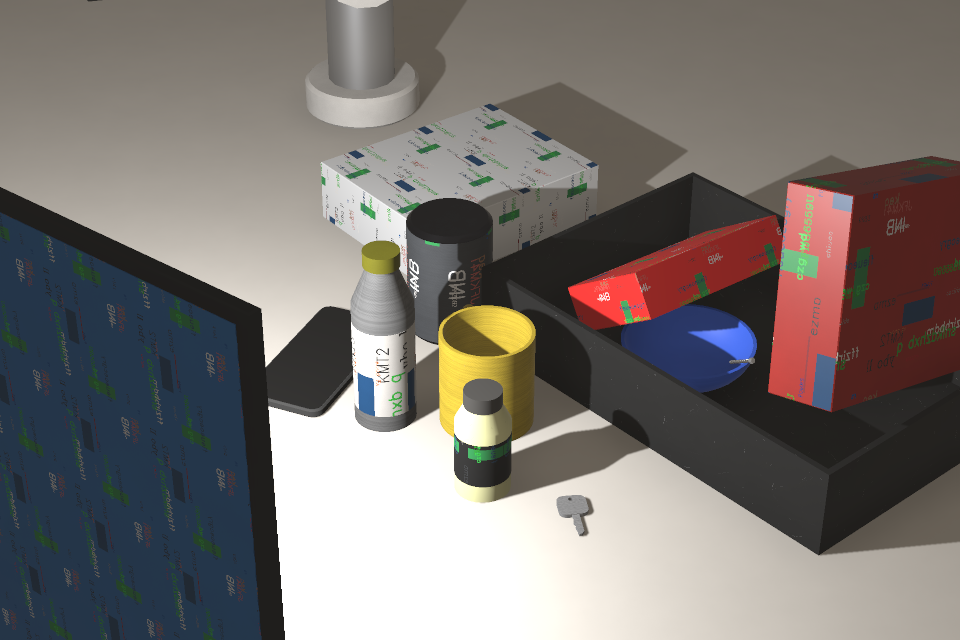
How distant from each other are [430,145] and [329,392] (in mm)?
352

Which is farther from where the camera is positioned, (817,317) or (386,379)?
(386,379)

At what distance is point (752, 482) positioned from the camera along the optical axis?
4.599ft

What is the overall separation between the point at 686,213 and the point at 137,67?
69.8 centimetres

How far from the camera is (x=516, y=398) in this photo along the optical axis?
147.1 centimetres

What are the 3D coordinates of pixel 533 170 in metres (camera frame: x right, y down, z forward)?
(0.050, -0.141, 1.749)

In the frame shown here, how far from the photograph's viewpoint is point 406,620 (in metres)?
1.313

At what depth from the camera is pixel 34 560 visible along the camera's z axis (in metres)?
1.061

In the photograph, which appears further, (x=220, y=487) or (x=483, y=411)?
(x=483, y=411)

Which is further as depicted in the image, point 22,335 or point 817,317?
point 817,317

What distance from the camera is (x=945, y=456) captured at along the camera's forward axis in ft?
4.746

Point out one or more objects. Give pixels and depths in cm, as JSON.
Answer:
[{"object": "mug", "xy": [488, 340], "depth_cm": 152.1}, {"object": "box", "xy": [467, 167], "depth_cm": 175.3}]

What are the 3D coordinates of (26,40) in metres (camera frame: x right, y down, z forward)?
(-0.523, -0.322, 2.137)

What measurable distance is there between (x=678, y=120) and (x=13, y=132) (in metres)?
0.701

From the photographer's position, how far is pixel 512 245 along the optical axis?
1.733 metres

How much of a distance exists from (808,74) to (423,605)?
3.185 feet

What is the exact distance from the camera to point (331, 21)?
1924mm

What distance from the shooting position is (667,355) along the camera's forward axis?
5.195ft
